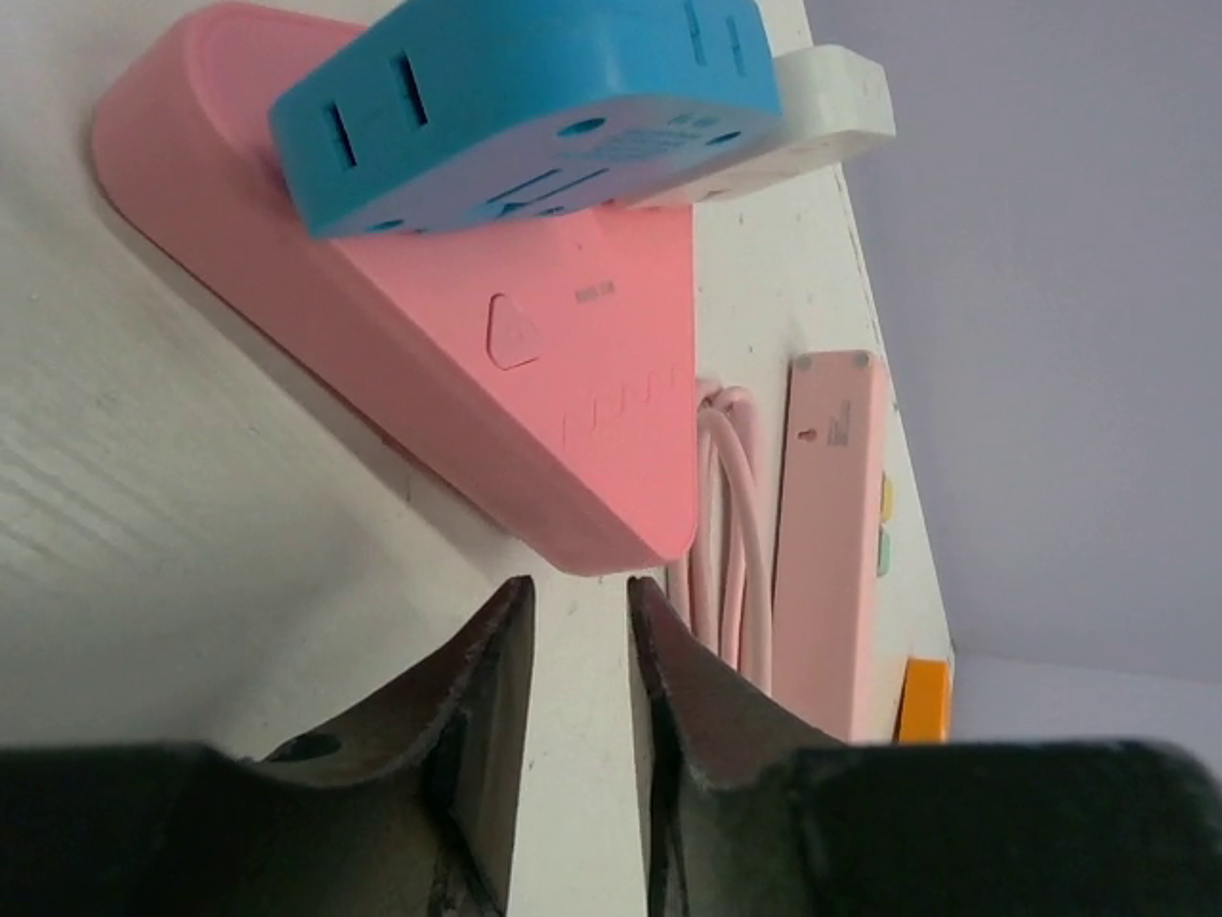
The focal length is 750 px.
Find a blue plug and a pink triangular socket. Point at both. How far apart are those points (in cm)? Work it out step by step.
Blue plug: pixel (526, 106), depth ≈ 7.6 cm
Pink triangular socket: pixel (512, 339), depth ≈ 13.4 cm
Offset in the image plane ≈ 1.7 cm
Depth offset = 13.4 - 7.6 = 5.8 cm
Straight-line distance = sqrt(offset in the image plane^2 + depth offset^2) = sqrt(1.7^2 + 5.8^2) = 6.0 cm
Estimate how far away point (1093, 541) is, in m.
0.711
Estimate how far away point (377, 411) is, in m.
0.141
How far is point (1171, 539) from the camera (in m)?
0.674
